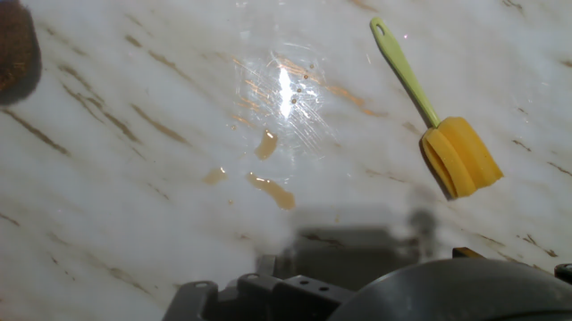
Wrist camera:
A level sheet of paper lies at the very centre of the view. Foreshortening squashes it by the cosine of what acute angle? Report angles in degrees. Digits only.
1
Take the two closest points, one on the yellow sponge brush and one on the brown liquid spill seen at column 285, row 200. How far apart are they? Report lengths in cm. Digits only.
14
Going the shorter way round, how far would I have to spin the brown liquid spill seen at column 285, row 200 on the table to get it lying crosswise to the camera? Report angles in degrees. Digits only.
40
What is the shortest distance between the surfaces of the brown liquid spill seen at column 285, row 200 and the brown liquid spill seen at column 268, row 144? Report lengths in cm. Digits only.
2
